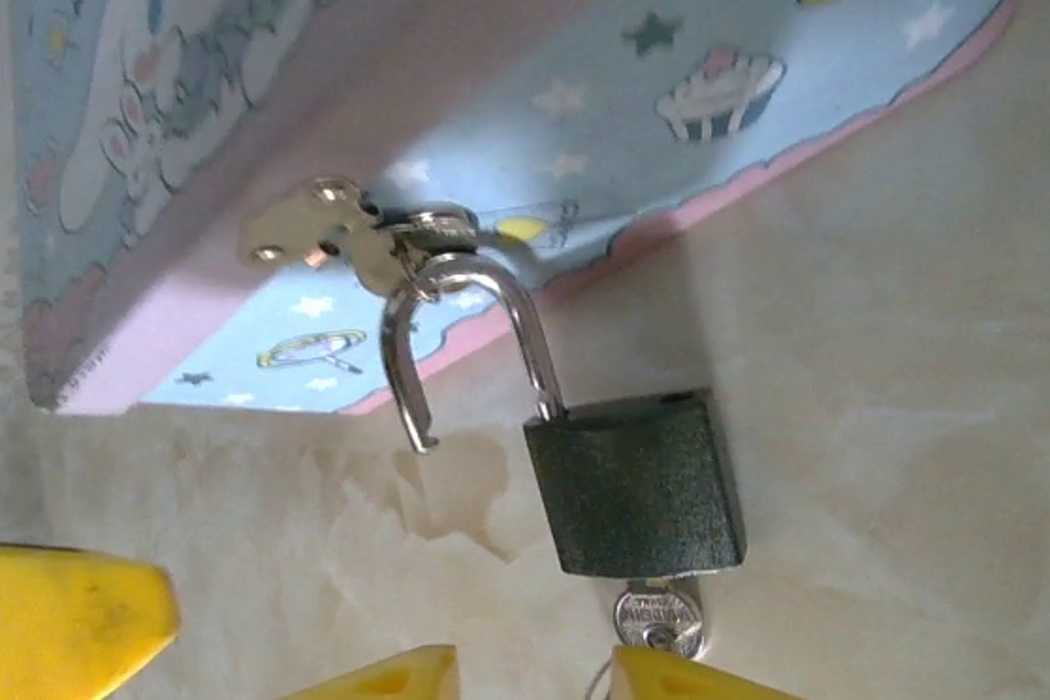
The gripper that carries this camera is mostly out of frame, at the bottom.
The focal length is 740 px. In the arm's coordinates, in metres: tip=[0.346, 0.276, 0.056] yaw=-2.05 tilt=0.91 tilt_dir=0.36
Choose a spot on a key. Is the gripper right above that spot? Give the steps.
Key: pixel (659, 621)
Where the gripper would land: (717, 630)
Error right in the picture ≈ -0.010 m
Error up in the picture ≈ 0.000 m
Picture right, in the arm's axes = (cos(yaw), sin(yaw)) = (cos(-2.05), sin(-2.05)) = (-0.461, -0.887)
Picture up, in the arm's axes = (-sin(yaw), cos(yaw)) = (0.887, -0.461)
Move = error right × picture right + error up × picture up = -0.010 × (-0.461, -0.887) + 0.000 × (0.887, -0.461) = (0.005, 0.009) m
New position = tip + move = (0.346, 0.276) + (0.005, 0.009) = (0.351, 0.285) m
Length of the move = √(0.005² + 0.009²) = 0.010 m
Lined up (within 0.02 m)? 0.010 < 0.02, so yes
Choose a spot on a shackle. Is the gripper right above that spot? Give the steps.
Shackle: pixel (475, 349)
Where the gripper would land: (717, 630)
Error right in the picture ≈ -0.058 m
Error up in the picture ≈ 0.055 m
Picture right, in the arm's axes = (cos(yaw), sin(yaw)) = (cos(-2.05), sin(-2.05)) = (-0.461, -0.887)
Picture up, in the arm's axes = (-sin(yaw), cos(yaw)) = (0.887, -0.461)
Move = error right × picture right + error up × picture up = -0.058 × (-0.461, -0.887) + 0.055 × (0.887, -0.461) = (0.076, 0.026) m
New position = tip + move = (0.346, 0.276) + (0.076, 0.026) = (0.422, 0.302) m
Length of the move = √(0.076² + 0.026²) = 0.080 m
Lined up (within 0.02 m)? 0.080 ≥ 0.02, so no
